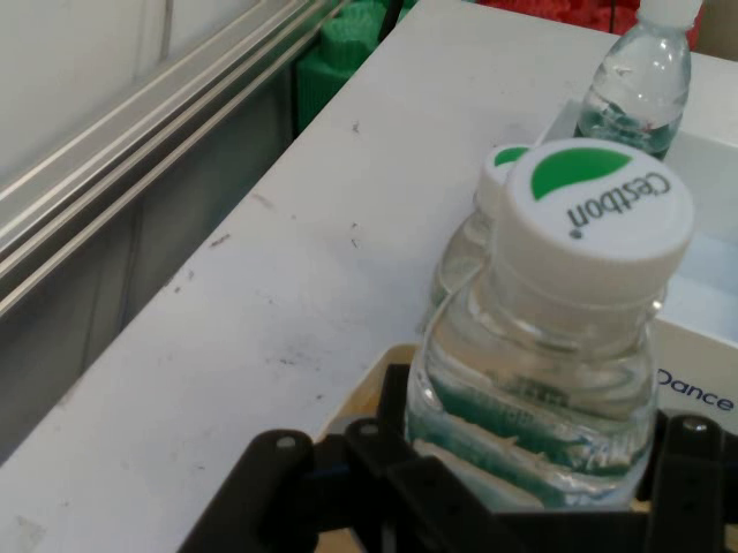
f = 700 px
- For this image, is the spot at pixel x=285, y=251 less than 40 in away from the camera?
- yes
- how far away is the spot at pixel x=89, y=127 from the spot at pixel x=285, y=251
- 9.9 in
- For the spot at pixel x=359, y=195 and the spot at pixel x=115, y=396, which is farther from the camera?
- the spot at pixel x=359, y=195
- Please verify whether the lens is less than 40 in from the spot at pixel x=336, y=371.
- yes
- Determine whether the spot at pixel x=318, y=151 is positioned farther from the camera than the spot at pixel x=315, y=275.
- yes
